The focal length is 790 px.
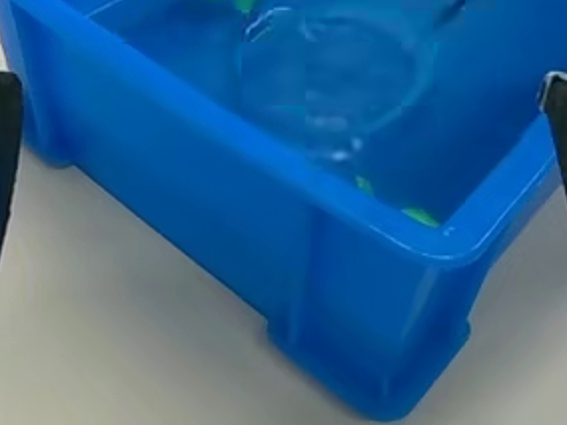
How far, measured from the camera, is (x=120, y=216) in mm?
263

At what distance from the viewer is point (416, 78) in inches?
11.90

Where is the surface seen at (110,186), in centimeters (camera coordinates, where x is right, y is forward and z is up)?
(-5.9, 26.4, 0.9)

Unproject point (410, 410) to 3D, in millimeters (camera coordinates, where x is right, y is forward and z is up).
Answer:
(34, 224, -54)

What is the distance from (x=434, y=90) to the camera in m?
0.298

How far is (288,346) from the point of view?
0.235 meters

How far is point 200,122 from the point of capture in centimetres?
19.1

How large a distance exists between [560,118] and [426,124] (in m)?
0.191

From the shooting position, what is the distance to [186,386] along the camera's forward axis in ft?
0.737

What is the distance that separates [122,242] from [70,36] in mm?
75

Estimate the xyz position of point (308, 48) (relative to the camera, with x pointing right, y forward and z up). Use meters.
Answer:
(0.009, 0.310, 0.065)

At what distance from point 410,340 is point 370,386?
26 mm

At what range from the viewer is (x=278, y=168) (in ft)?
0.597

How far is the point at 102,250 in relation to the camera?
0.252 meters

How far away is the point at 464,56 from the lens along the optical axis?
12.30 inches
